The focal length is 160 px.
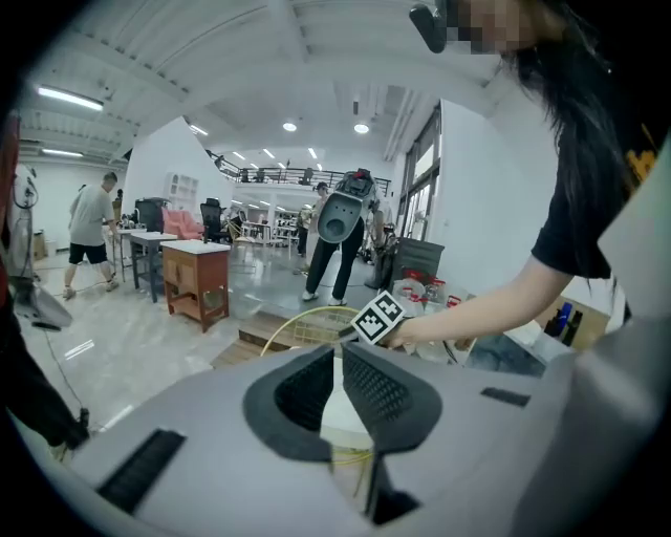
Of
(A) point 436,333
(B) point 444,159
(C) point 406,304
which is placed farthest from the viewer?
(B) point 444,159

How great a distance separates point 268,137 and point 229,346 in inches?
300.99

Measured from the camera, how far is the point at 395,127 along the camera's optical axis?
4.073 metres

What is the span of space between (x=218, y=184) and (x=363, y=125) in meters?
5.647

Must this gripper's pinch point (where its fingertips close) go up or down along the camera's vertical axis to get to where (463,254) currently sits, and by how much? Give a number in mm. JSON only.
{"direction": "up", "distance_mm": 190}

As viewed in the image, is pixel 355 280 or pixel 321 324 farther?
pixel 355 280

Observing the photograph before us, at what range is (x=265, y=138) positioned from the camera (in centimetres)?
524.5

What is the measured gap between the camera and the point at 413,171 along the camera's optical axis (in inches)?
174.20

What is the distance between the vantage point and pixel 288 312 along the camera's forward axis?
1496mm

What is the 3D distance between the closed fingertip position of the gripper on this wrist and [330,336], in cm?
130.0

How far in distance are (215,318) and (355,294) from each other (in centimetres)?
179.2

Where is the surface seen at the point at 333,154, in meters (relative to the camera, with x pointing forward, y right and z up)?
(6.203, -0.128, 5.018)

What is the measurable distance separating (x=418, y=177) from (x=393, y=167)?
3350mm

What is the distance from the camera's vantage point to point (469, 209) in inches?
55.91

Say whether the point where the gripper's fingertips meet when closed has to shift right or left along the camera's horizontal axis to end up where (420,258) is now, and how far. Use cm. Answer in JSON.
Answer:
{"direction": "right", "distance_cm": 84.8}

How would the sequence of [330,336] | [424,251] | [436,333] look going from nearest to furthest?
[436,333]
[330,336]
[424,251]

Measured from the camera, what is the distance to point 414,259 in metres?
1.509

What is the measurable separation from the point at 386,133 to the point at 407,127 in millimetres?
1437

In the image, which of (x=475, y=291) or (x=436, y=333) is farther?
(x=475, y=291)

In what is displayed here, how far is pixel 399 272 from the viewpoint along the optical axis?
154.5 centimetres

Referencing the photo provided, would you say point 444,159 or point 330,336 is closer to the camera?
point 330,336

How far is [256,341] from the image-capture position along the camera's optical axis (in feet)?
3.631

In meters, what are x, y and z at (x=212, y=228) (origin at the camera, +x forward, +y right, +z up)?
(2.620, -2.467, 0.770)

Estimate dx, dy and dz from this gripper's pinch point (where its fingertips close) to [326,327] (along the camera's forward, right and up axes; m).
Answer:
(1.281, -0.101, -0.505)

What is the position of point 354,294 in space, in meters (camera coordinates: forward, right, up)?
(2.245, 0.261, -0.394)

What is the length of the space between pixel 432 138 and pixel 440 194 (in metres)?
2.636

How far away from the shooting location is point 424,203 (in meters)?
3.419
